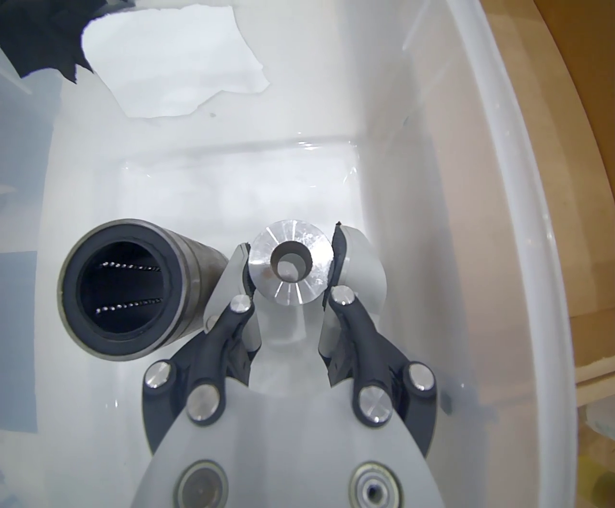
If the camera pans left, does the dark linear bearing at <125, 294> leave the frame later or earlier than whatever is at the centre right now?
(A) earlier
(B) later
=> (B) later
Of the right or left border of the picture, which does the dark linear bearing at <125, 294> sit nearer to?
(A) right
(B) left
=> (B) left
